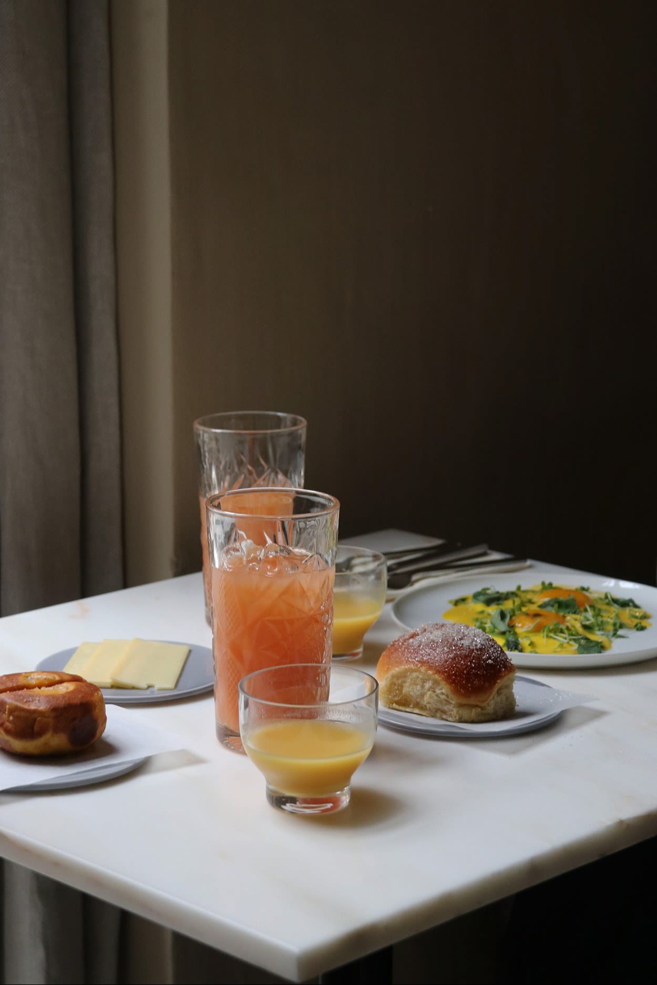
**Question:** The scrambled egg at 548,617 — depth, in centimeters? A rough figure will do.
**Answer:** 118 centimeters, roughly.

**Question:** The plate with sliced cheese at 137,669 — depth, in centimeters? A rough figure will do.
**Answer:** 107 centimeters, roughly.

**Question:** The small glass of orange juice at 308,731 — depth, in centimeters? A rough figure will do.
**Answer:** 91 centimeters, roughly.

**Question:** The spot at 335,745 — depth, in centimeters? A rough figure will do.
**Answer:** 91 centimeters, roughly.

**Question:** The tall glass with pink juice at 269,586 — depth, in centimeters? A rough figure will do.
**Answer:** 98 centimeters, roughly.

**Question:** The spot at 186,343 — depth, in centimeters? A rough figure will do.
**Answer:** 141 centimeters, roughly.

